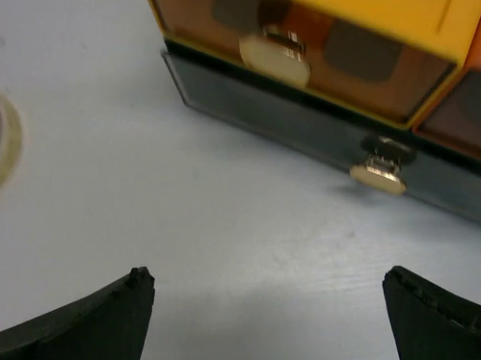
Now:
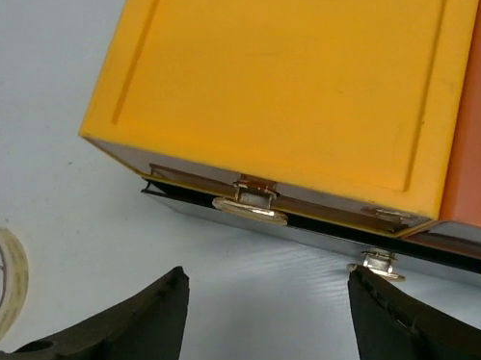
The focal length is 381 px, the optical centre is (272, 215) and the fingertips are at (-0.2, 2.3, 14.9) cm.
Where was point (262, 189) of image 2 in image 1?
[291, 36]
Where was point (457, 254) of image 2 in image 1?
[462, 155]
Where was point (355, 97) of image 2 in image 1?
out of view
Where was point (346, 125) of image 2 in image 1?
out of view
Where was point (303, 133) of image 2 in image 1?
out of view
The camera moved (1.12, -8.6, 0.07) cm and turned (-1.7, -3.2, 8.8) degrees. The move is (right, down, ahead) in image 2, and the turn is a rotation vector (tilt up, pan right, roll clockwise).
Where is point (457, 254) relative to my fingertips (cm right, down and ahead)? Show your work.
In image 1: (462, 155)
Lens distortion: small
Corrected for the turn = (462, 155) rotated by (1.7, 3.2, -8.8) degrees = (478, 110)
Shift in y = 110 - 254 = -144 px
Pixels from centre = 110 - 215 = -105 px
Depth = (focal length * move down - pixels from centre * move ahead) / shift = (381 * (-8.6) - (-105) * 0.07) / (-144) = (-3276.6 - (-7.35)) / (-144) = -3269.25 / (-144) = 22.7 cm
Right of the camera = (x - centre x) * depth / focal length = (457 - 272) * 22.7 / 381 = 11.0 cm
Down from the camera = (y - centre y) * depth / focal length = (254 - 215) * 22.7 / 381 = 2.3 cm
From the fingertips = (right, down, depth) - fingertips = (11.0, 2.3, 22.7) - (-0.2, 2.3, 14.9) = (11.2, 0.0, 7.8) cm
Between the fingers? no
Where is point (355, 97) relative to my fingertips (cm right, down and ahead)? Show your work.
In image 1: out of view, so can't triangulate
Depth ~ 17.0 cm
Right of the camera = (x - centre x) * depth / focal length = (355 - 272) * 17.0 / 381 = 3.7 cm
Down from the camera = (y - centre y) * depth / focal length = (97 - 215) * 17.0 / 381 = -5.3 cm
From the fingertips = (right, down, depth) - fingertips = (3.7, -5.3, 17.0) - (-0.2, 2.3, 14.9) = (3.9, -7.6, 2.1) cm
Between the fingers? no
